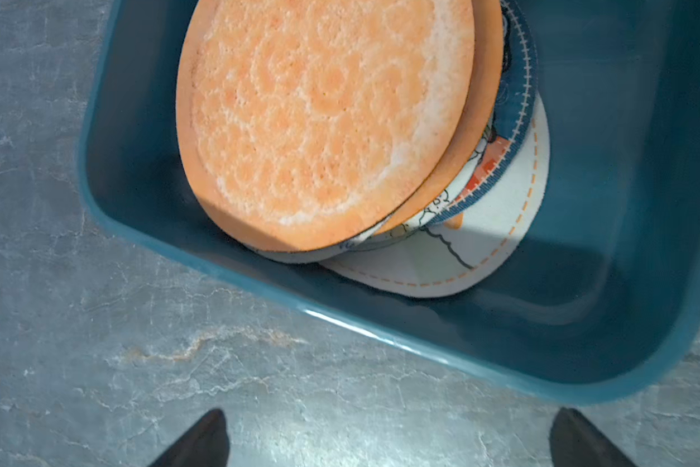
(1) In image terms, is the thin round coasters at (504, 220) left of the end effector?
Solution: Nope
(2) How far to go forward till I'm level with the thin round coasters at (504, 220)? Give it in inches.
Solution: 5.7 in
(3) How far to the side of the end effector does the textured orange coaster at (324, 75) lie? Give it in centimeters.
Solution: 3.7 cm to the left
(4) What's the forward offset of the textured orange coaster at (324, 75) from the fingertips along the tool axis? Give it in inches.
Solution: 6.7 in
